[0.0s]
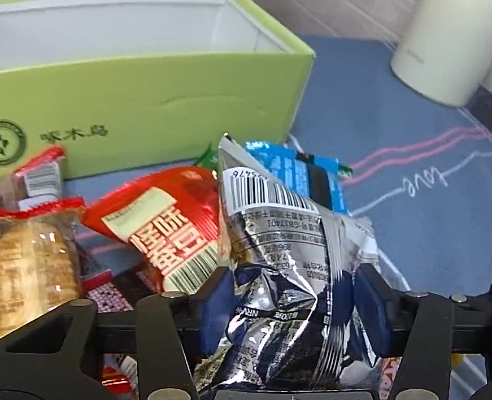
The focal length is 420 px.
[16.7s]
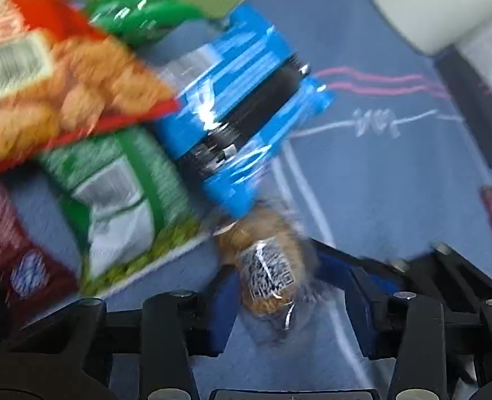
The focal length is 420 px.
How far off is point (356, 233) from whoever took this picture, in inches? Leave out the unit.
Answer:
9.6
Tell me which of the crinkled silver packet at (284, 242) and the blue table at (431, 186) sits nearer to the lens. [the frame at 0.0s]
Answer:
crinkled silver packet
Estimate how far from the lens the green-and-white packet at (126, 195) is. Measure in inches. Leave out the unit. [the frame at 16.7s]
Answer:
5.6
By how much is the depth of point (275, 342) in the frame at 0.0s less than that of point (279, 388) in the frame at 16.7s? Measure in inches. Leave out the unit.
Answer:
1.6
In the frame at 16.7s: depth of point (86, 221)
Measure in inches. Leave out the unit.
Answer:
5.6
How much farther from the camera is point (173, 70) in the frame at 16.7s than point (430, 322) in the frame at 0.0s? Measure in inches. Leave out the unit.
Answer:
3.1
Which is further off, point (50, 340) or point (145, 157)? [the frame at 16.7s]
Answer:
point (145, 157)
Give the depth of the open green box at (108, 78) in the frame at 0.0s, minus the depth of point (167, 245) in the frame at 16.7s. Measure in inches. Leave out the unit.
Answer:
3.2
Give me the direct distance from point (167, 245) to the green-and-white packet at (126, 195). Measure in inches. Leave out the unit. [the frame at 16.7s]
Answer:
1.3
